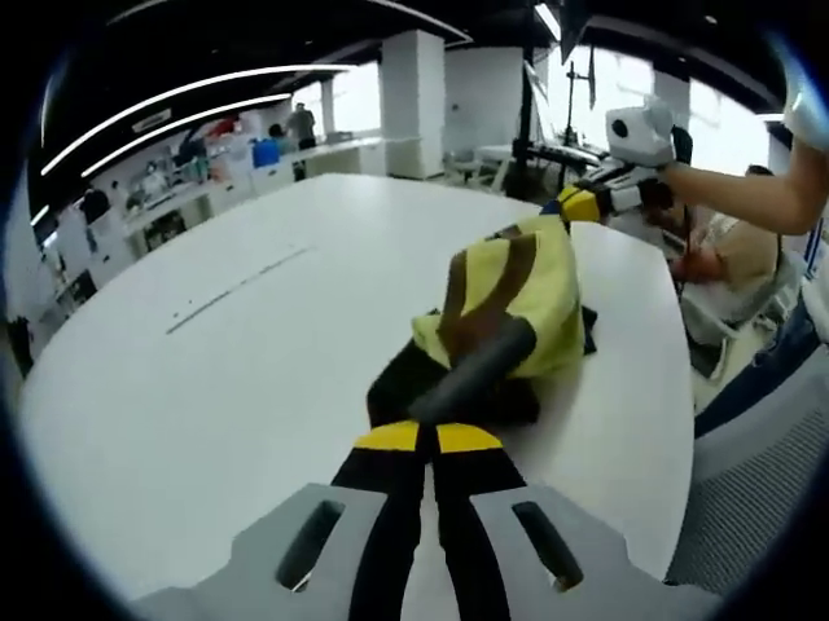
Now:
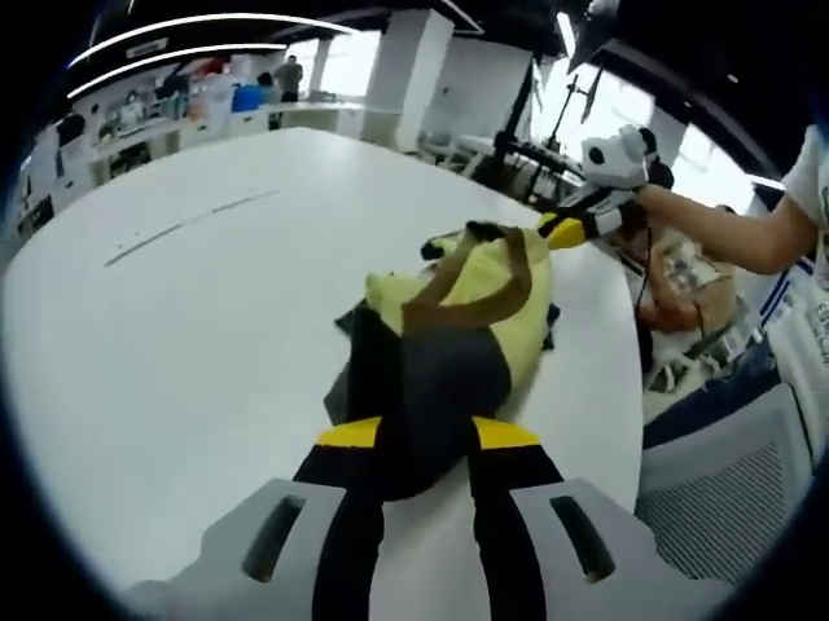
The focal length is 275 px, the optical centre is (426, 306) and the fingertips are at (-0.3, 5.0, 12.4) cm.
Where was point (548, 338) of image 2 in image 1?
[589, 341]
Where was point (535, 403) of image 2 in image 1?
[581, 410]
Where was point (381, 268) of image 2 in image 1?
[422, 310]
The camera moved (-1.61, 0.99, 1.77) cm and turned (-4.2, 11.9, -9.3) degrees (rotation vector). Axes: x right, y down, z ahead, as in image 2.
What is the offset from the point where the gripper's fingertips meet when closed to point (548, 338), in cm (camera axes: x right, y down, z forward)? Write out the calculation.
Same point in image 1: (589, 341)
Lens distortion: too large to triangulate
Depth by eye ≈ 24.8 cm
Right of the camera ≈ 11.9 cm
Down from the camera ≈ 3.1 cm
From the fingertips = (right, down, depth) - fingertips = (11.9, 3.1, 24.8) - (-0.3, 5.0, 12.4) = (12.2, -1.9, 12.4) cm
Is that point where the fingertips would close? no
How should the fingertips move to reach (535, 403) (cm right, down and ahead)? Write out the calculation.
Same point in image 1: (581, 410)
Lens distortion: too large to triangulate
Depth by eye ≈ 19.5 cm
Right of the camera ≈ 8.6 cm
Down from the camera ≈ 7.6 cm
From the fingertips = (right, down, depth) - fingertips = (8.6, 7.6, 19.5) - (-0.3, 5.0, 12.4) = (8.9, 2.6, 7.1) cm
Is that point where the fingertips would close? no
